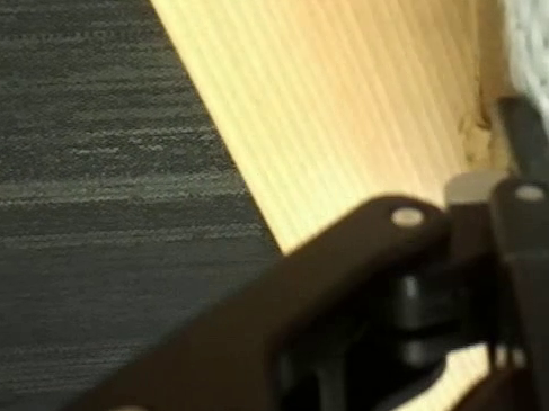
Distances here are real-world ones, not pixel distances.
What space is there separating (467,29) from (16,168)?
3.770 feet

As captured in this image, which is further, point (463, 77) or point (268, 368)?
point (463, 77)

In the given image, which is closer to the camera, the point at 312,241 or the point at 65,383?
the point at 312,241

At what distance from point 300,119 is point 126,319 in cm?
120.6

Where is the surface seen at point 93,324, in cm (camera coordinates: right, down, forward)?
(-28.0, 18.7, 142.0)

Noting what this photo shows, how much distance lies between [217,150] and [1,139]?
0.993 ft

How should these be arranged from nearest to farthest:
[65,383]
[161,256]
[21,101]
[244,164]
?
[244,164]
[21,101]
[161,256]
[65,383]

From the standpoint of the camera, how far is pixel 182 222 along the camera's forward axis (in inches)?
51.92

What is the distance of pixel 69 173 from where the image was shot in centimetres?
129.4

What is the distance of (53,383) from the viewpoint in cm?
147.7

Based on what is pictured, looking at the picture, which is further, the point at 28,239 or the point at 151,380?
the point at 28,239

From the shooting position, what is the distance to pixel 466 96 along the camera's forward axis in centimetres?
23.6

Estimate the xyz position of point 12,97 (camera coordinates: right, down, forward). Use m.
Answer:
(-0.359, -0.155, 1.239)

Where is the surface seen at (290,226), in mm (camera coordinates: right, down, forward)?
(5, 6, 262)

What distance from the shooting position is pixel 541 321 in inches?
3.47

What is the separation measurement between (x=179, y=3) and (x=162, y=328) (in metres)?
1.22

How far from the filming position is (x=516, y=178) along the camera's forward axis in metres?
0.13

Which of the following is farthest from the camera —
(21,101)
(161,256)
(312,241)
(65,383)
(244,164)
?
(65,383)

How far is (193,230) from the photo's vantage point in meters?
1.32

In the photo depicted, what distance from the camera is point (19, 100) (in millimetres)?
1242

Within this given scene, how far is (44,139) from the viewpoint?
126.9 centimetres

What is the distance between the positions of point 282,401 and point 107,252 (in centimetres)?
129.0

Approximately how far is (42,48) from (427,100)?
3.417 feet
